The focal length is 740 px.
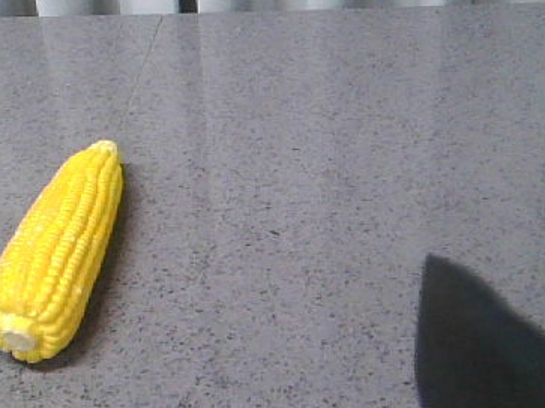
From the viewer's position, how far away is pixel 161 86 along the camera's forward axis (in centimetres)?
61.8

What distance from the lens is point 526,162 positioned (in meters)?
0.516

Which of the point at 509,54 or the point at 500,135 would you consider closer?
the point at 500,135

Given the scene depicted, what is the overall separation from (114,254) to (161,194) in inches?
2.57

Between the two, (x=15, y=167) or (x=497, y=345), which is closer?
(x=497, y=345)

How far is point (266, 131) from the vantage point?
0.556 m

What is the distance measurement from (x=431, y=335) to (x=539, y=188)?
0.404 m

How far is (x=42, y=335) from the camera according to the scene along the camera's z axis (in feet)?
1.154

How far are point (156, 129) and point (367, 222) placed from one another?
0.614ft

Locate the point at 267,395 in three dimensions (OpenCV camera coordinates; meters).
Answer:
(-0.003, 0.089, 0.360)

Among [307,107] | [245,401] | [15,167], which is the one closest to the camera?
[245,401]

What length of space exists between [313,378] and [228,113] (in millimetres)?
266

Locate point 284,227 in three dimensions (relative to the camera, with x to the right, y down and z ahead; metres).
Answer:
(0.007, 0.014, 0.462)

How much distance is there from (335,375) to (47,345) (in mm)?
139

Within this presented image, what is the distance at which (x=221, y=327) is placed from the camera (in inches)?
15.50

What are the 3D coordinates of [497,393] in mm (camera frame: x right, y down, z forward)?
(27, 23, 97)

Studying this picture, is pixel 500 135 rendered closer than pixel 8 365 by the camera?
No

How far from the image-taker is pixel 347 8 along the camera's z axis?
0.757 m

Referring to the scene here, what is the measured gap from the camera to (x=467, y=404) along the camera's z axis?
0.349ft

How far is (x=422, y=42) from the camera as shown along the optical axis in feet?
2.220

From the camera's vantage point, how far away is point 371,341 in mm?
388

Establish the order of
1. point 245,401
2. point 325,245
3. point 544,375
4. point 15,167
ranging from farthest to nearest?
point 15,167 → point 325,245 → point 245,401 → point 544,375

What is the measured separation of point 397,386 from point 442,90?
0.303m
